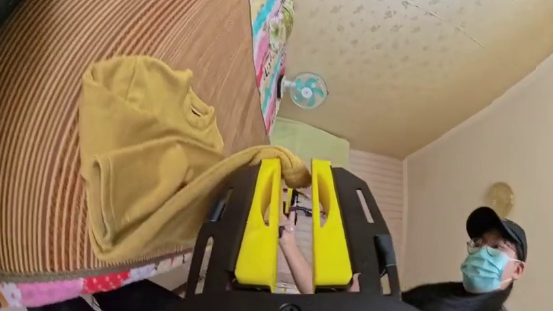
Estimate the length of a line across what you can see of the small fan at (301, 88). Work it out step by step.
True size ≈ 35.7 cm
Endpoints: (299, 74), (305, 108)
Size in pixels = √((305 - 299)² + (108 - 74)²) = 35 px
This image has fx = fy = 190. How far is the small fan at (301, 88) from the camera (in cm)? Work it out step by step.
Distance = focal length × true size / size in pixels = 190 × 35.7 / 35 = 193.8 cm
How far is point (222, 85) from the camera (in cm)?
64.0
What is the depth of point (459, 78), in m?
1.60
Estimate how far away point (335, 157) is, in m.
2.90
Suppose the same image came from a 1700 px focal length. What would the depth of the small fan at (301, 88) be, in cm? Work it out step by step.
Distance = focal length × true size / size in pixels = 1700 × 35.7 / 35 = 1734.0 cm
